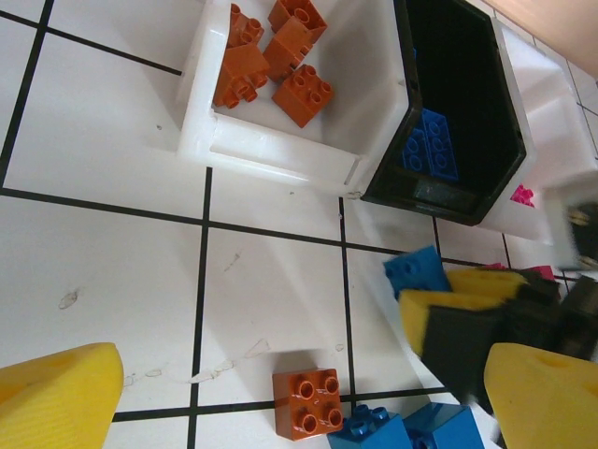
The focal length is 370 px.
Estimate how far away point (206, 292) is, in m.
0.206
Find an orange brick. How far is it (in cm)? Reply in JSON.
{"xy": [290, 46], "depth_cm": 25.3}
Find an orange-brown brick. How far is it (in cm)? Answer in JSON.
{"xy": [306, 395], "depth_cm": 19.5}
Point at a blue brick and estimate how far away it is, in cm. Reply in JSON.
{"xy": [418, 270], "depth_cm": 23.4}
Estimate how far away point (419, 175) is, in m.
0.258
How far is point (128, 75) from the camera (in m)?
0.221
